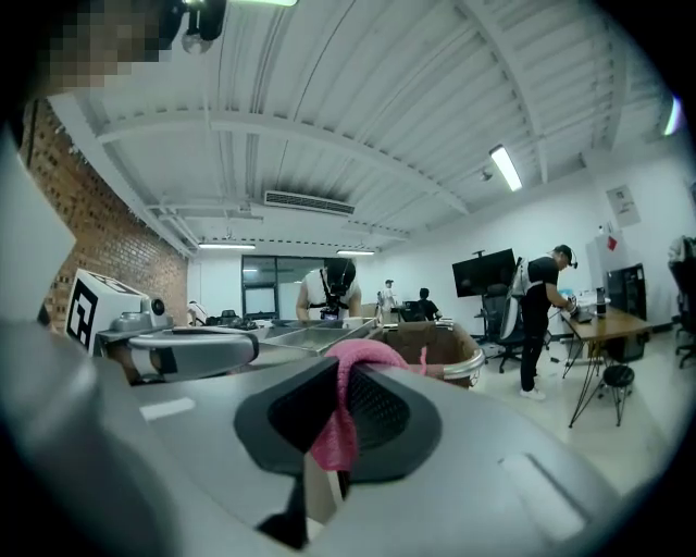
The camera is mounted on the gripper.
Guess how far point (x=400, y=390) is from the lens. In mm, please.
Point (x=400, y=390) sits about 66 mm away.
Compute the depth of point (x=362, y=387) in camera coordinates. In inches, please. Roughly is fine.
Close to 3 in.
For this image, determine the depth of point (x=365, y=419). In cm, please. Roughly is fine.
Depth: 8 cm.
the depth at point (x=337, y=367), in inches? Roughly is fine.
Somewhere near 4 in.
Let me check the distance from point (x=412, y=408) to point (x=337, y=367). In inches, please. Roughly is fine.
Roughly 2 in.
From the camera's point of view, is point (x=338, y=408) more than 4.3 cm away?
yes
